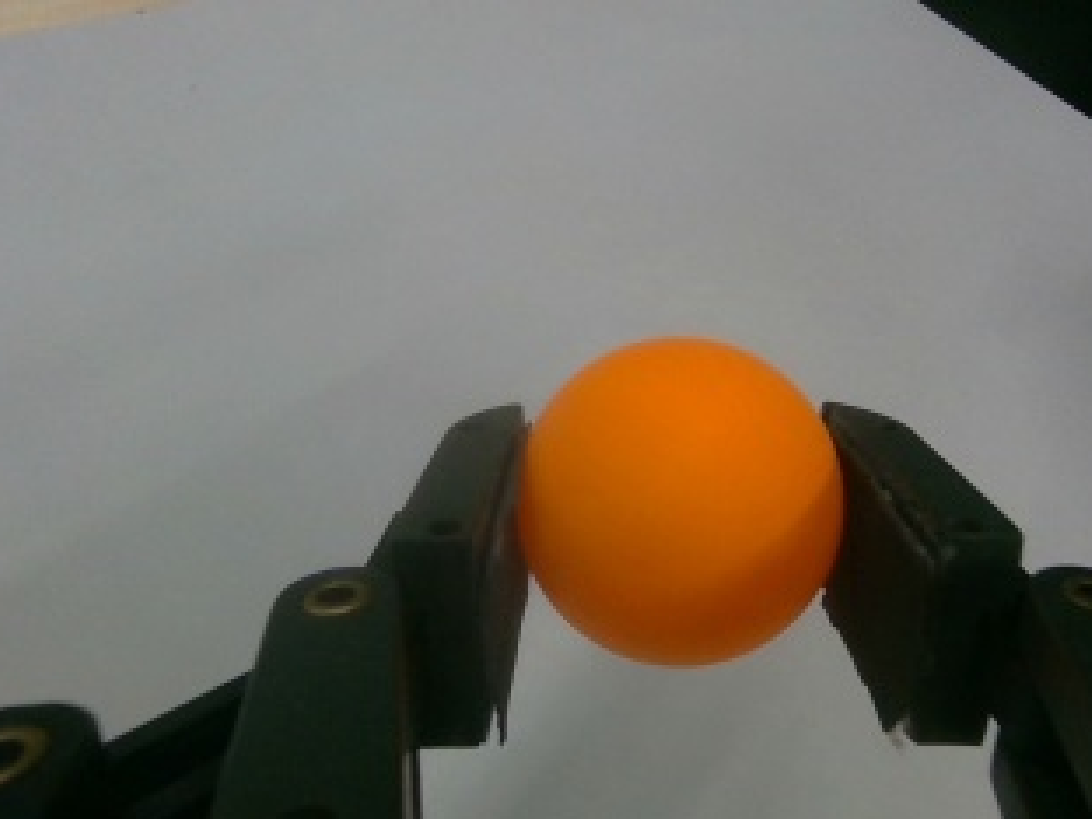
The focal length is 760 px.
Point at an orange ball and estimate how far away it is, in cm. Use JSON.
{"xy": [684, 488], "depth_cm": 6.8}
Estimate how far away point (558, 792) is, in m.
0.172
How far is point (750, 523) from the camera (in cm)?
7.0
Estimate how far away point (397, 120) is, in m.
0.279
